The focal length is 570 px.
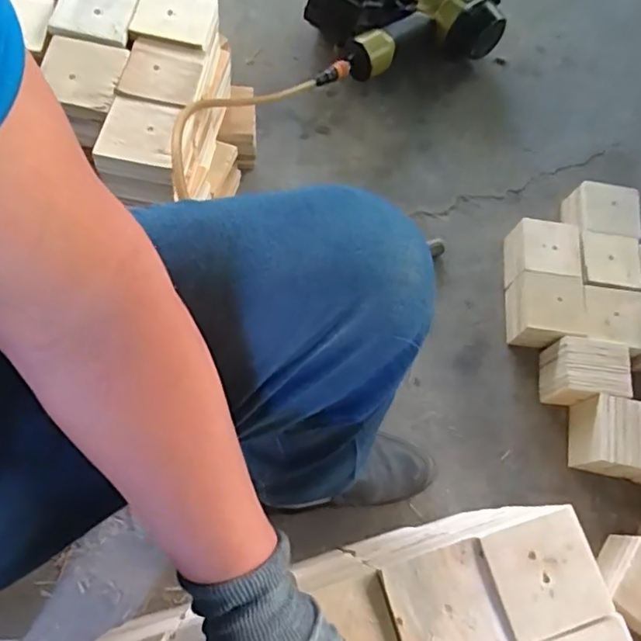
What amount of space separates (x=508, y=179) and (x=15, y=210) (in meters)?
0.960

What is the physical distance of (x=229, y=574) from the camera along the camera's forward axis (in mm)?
348

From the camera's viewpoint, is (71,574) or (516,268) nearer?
(71,574)

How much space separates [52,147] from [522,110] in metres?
1.078

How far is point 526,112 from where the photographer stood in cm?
111.3

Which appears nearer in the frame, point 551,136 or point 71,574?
point 71,574

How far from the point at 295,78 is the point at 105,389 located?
2.958 ft

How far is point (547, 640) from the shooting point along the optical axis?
47.3cm

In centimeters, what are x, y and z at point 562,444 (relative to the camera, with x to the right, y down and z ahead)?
(36.4, 18.7, 86.1)

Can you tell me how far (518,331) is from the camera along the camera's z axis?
872 millimetres

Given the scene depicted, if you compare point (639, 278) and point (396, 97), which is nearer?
point (639, 278)

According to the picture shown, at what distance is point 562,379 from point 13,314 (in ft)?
2.474

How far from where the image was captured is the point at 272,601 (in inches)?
14.35

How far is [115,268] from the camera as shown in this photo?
0.917ft

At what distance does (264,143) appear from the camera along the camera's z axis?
1.041 metres

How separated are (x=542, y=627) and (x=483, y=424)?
0.407 meters

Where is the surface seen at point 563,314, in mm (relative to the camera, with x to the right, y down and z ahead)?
(365, -9, 859)

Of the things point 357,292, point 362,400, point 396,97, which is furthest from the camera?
point 396,97

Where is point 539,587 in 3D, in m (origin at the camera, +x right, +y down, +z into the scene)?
(0.186, 0.227, 0.485)

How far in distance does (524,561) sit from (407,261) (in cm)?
30.1

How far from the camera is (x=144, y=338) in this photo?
0.301 metres

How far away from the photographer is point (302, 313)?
1.170ft

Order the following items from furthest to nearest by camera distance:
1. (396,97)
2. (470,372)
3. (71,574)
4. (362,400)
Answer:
(396,97) > (470,372) > (71,574) > (362,400)
